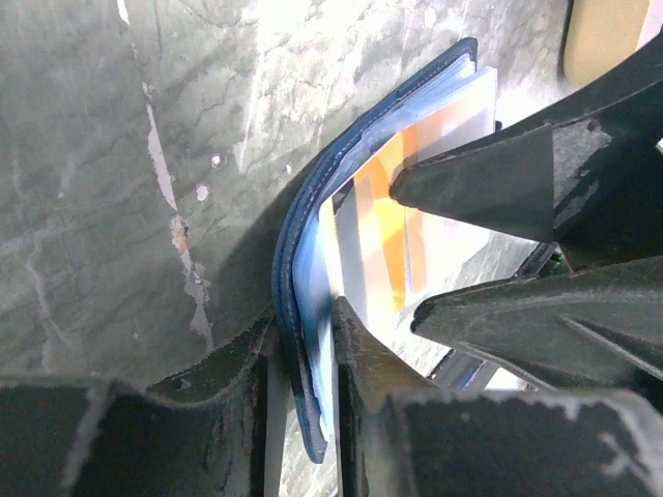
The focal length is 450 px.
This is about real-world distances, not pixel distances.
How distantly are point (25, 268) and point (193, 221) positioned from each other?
3.9 centimetres

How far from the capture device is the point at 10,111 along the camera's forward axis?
0.254 ft

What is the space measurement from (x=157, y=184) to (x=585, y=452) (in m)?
0.10

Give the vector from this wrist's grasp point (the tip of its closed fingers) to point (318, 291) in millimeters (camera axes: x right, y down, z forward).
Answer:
(3, -5, -12)

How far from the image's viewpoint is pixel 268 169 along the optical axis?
0.424 feet

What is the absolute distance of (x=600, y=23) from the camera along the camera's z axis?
0.872 ft

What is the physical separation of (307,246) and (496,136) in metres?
0.07

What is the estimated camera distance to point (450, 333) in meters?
0.12

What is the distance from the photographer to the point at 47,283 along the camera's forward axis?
0.09m

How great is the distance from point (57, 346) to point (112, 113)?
5.2 centimetres

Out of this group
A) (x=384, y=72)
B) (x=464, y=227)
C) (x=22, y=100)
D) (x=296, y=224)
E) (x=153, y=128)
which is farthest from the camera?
(x=464, y=227)

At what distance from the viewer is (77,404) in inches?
1.31

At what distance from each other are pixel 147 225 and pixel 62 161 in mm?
24

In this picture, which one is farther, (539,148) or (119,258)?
(539,148)

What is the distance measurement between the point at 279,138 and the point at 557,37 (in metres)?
0.24

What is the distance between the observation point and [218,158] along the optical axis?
0.375ft

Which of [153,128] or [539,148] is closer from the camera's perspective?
[153,128]

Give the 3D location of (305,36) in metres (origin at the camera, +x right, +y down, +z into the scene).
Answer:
(-0.007, -0.058, 0.123)

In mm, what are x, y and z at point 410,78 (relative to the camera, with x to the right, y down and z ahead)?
(30, -64, 169)

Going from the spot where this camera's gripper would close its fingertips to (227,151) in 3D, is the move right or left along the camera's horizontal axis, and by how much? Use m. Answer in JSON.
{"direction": "left", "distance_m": 0.021}

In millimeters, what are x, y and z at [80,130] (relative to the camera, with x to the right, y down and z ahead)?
(-49, -23, 87)

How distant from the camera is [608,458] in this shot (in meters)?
0.03

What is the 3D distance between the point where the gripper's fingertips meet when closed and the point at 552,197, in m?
0.10

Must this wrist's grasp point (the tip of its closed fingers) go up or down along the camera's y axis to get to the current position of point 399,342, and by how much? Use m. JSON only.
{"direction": "down", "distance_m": 0.034}

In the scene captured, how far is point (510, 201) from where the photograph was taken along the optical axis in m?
0.16

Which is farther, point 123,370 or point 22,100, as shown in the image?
point 123,370

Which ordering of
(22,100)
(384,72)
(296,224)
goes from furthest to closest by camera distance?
(384,72), (296,224), (22,100)
